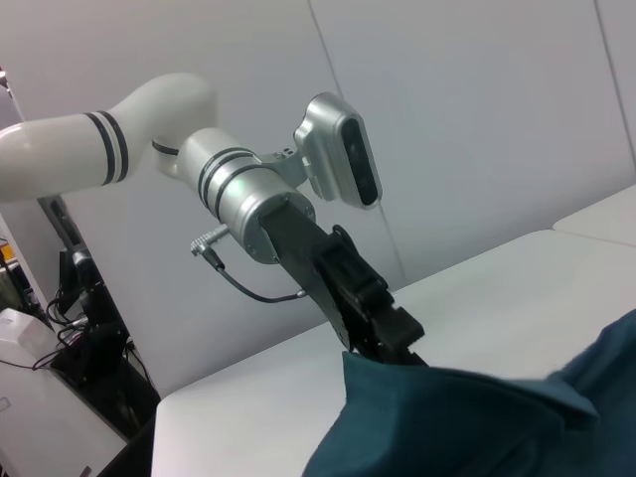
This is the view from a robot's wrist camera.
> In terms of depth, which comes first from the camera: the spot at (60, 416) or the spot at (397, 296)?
The spot at (397, 296).
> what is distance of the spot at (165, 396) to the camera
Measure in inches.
32.3 inches, roughly.
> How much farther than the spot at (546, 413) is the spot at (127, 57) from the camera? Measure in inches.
Roughly 14.9 inches farther from the camera.
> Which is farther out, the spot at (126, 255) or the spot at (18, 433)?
The spot at (18, 433) is further away.
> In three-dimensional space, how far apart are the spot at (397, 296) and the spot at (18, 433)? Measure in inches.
The distance is about 54.4 inches.
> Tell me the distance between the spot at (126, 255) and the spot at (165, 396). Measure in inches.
It comes to 7.8 inches.
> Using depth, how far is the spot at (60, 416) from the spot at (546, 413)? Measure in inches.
It's about 64.6 inches.
